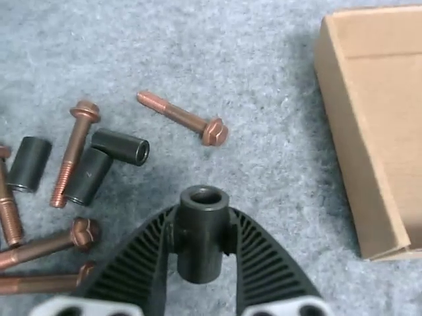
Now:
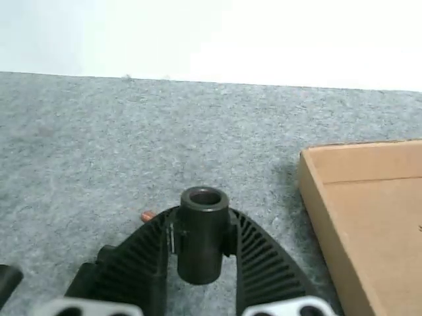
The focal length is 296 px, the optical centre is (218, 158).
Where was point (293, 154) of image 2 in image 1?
[311, 20]
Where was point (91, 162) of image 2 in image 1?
[71, 31]
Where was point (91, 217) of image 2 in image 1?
[82, 97]
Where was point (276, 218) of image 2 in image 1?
[286, 98]
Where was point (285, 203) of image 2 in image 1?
[296, 81]
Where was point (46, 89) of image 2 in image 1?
out of view
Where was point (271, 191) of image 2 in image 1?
[281, 67]
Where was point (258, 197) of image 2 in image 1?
[266, 74]
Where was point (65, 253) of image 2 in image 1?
[62, 137]
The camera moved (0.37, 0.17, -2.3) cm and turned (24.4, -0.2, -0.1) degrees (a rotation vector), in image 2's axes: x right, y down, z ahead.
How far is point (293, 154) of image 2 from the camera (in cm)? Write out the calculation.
In image 1: (311, 20)
Lens distortion: small
Without the rotation = (311, 20) rotated by (-24.4, 0.2, 0.1) degrees = (303, 155)
Parallax in x = 303 - 293 = 10 px
Pixels from centre = 303 - 218 = 85 px
Depth = (focal length · move right - pixels from centre · move ahead) / parallax = (296 · 0.37 - 85 · (-2.3)) / 10 = (109.52 - (-195.5)) / 10 = 305.02 / 10 = 30.5 cm
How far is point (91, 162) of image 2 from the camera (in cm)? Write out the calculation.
In image 1: (71, 31)
Lens distortion: small
Without the rotation = (71, 31) rotated by (-24.4, 0.2, 0.1) degrees = (84, 164)
Parallax in x = 84 - 91 = -7 px, too small to triangulate
Depth by eye ≈ 30.4 cm
